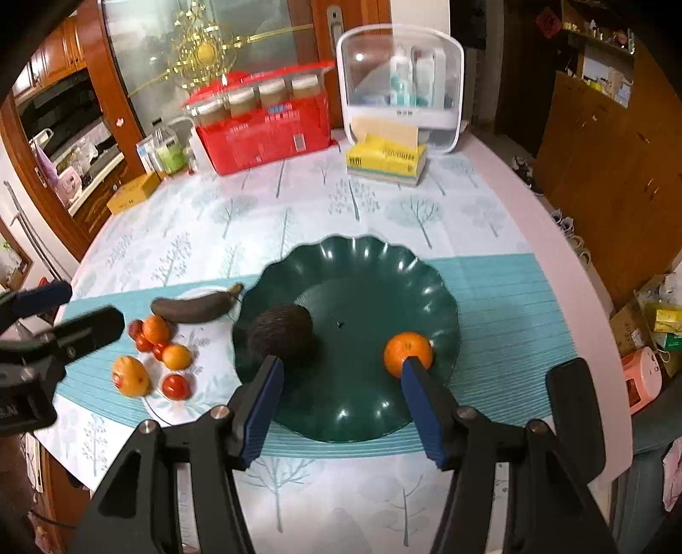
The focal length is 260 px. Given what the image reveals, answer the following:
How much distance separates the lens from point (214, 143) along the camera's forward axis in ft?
1.459

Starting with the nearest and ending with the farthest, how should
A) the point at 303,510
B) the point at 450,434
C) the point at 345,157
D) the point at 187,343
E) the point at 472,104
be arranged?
the point at 450,434, the point at 303,510, the point at 187,343, the point at 345,157, the point at 472,104

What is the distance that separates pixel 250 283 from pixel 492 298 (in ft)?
1.037

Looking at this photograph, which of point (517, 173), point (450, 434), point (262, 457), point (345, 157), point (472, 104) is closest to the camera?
point (450, 434)

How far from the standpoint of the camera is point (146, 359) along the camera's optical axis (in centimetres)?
28.2

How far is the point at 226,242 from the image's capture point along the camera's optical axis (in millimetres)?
391

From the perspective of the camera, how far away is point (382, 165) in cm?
41.5

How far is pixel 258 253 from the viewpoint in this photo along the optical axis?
0.368 metres

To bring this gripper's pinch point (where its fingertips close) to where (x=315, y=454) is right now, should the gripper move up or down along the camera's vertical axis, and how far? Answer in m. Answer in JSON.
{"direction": "down", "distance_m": 0.116}

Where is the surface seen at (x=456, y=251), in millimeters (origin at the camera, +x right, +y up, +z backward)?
(159, 59, -334)

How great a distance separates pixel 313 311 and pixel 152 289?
29.4 centimetres

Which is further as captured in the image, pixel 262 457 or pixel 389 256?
pixel 389 256

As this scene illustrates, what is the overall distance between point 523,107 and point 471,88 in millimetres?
664

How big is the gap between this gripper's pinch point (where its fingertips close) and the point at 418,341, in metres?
0.119

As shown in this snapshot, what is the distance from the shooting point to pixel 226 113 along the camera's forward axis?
1.339 ft

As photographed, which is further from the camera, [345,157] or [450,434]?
[345,157]

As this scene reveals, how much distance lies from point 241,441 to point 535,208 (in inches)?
21.53

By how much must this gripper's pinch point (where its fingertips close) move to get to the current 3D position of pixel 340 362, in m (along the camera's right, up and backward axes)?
(-0.002, -0.033, -0.129)

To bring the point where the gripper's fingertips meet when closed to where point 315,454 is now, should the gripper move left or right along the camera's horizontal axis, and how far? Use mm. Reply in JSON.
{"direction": "left", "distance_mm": 27}

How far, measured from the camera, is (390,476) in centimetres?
19.4

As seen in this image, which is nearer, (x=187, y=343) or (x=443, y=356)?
(x=443, y=356)

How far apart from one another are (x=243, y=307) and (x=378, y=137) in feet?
1.199

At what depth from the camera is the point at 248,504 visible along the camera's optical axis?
0.600ft

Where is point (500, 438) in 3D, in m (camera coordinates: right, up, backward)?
(0.053, -0.048, -0.065)

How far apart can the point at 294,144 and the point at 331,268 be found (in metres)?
0.365

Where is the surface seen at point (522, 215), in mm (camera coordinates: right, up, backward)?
(321, 139, -368)

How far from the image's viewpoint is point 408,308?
0.282m
